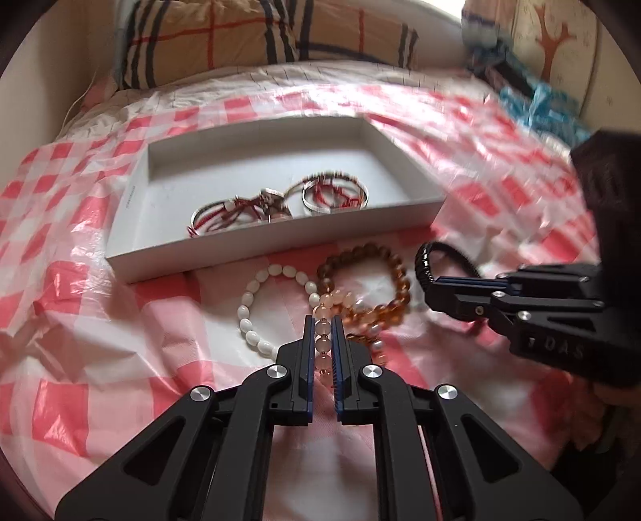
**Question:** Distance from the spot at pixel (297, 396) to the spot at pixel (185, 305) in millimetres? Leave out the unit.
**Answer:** 110

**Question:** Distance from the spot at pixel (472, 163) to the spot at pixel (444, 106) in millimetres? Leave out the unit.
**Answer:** 405

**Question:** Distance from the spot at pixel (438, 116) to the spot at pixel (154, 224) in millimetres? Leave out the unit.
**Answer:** 599

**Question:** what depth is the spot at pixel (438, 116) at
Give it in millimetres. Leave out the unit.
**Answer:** 462

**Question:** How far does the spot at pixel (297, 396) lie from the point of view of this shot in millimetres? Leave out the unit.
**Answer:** 73

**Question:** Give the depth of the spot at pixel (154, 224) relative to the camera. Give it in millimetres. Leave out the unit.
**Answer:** 196

